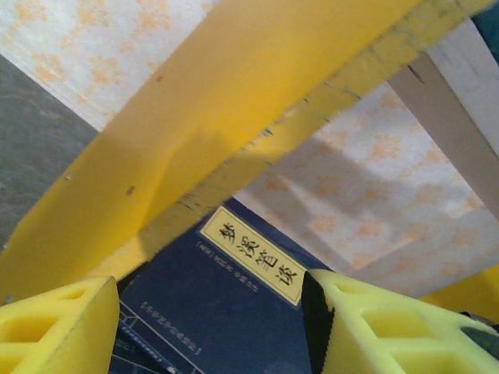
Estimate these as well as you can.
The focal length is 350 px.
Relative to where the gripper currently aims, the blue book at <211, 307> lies 0.2 cm left and 12.9 cm down.
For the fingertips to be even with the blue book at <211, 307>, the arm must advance 10.8 cm.
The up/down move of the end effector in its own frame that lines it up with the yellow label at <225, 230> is 10.1 cm down.
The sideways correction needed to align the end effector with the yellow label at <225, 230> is 0.9 cm right.
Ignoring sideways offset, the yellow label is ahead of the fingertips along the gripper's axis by 15.9 cm.
